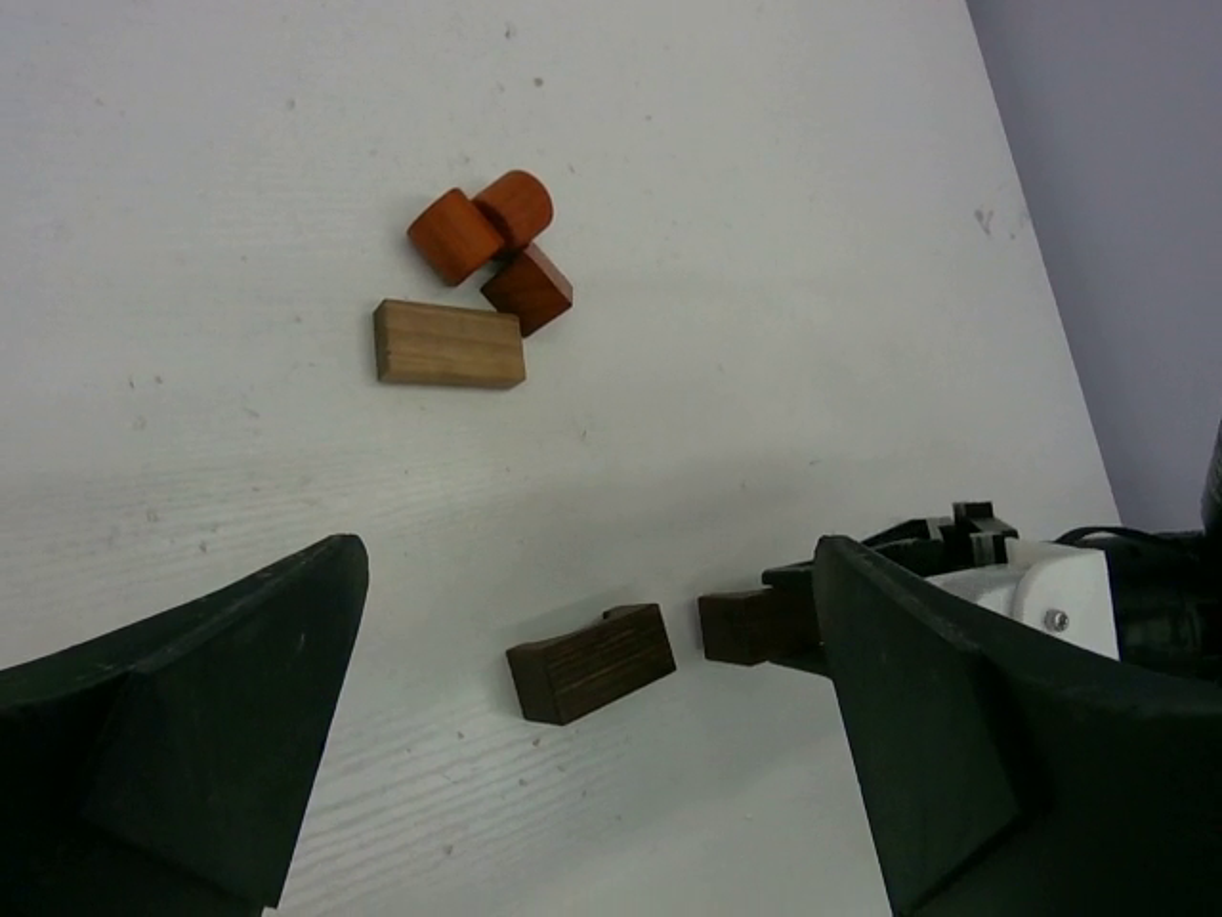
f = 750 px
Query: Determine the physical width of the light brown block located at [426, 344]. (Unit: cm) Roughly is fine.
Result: 3
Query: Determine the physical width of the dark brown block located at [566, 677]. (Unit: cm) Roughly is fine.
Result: 3
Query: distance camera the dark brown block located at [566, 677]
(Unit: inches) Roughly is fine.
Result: 11
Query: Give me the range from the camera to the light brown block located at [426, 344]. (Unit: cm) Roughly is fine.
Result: 30
